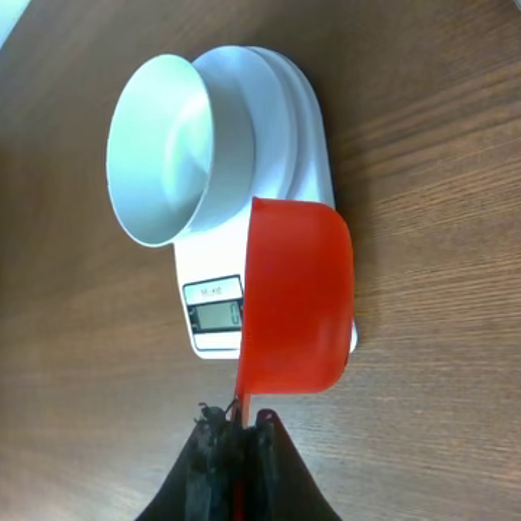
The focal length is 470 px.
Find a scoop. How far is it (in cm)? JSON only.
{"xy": [294, 295], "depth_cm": 9.6}
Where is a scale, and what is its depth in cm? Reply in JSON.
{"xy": [304, 145], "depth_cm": 29.1}
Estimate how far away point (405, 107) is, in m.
0.270
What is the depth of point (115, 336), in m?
0.508
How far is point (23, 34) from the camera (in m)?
0.680
